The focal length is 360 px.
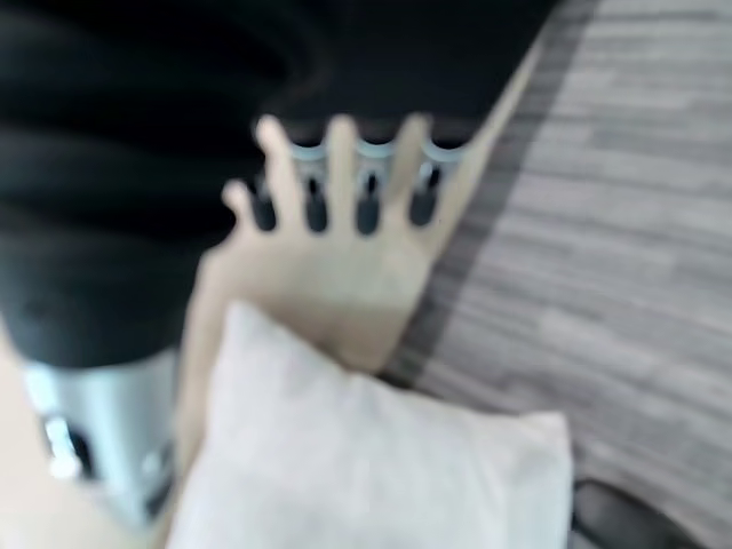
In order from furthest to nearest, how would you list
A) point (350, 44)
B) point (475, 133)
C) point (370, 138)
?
point (370, 138)
point (475, 133)
point (350, 44)

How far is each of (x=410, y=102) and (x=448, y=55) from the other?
1.3 cm

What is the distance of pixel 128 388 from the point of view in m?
0.102

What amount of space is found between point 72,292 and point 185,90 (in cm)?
5.0

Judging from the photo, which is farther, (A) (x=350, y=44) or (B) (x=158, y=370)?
(B) (x=158, y=370)

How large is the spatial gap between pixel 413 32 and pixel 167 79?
0.168 feet

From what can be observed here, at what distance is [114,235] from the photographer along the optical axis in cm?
6.8

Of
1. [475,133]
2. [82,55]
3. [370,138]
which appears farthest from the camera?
[370,138]

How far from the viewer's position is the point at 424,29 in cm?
7.6

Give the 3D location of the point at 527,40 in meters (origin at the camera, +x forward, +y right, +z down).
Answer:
(0.085, 0.042, -0.059)

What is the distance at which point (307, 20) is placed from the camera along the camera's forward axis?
6.2 cm

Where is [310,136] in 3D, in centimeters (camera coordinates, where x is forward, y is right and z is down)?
(15.6, -1.6, -6.7)

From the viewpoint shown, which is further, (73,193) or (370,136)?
(370,136)

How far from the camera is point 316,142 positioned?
156 mm

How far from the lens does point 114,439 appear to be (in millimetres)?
138

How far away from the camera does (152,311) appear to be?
3.46 inches

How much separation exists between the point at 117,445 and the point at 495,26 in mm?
182

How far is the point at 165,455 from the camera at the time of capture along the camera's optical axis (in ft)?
0.544

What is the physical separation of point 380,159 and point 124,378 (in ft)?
0.496

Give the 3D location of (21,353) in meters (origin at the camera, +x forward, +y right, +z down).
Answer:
(0.086, -0.078, 0.015)

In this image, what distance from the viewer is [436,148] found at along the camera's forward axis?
14.5cm

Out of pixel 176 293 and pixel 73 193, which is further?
pixel 176 293

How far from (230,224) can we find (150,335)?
0.037 meters
